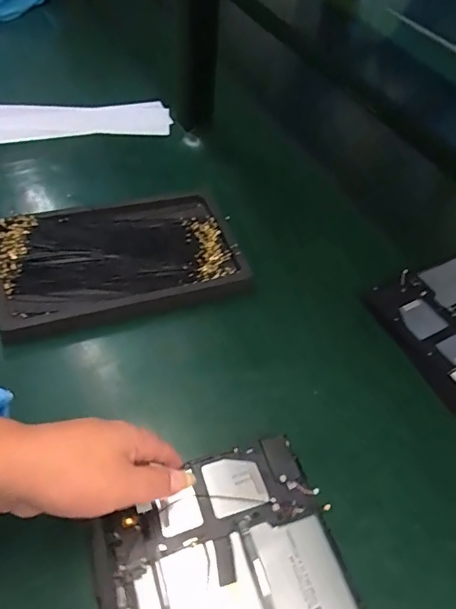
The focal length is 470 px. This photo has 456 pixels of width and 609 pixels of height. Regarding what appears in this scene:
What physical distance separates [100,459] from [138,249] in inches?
10.47

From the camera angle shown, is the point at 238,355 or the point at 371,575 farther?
the point at 238,355

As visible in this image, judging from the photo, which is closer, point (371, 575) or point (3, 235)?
point (371, 575)

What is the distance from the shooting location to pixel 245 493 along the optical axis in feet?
1.16

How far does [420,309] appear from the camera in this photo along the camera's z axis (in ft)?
1.58

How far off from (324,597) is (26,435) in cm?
21.9

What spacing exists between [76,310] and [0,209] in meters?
0.19

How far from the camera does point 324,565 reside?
0.32 meters

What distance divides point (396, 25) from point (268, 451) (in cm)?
138.9

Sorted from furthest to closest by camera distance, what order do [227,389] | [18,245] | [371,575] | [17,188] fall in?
1. [17,188]
2. [18,245]
3. [227,389]
4. [371,575]

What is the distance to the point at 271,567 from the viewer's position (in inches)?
12.57

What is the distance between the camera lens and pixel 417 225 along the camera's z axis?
3.335 ft

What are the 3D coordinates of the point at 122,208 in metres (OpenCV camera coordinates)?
(-0.122, -0.110, 0.543)

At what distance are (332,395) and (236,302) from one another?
0.13 meters

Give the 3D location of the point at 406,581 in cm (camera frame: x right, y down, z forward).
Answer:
(12.8, 19.9, 33.7)

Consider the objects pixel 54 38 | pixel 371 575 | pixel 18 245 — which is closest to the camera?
pixel 371 575

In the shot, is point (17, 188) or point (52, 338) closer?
point (52, 338)

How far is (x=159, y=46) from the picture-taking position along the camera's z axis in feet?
2.65

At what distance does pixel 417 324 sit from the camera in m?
0.47

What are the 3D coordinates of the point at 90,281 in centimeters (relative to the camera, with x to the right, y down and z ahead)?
(-13.9, -2.3, 47.6)

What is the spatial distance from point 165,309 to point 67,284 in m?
0.10

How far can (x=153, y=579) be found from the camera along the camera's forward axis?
310 millimetres

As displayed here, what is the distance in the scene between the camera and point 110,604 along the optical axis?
12.20 inches
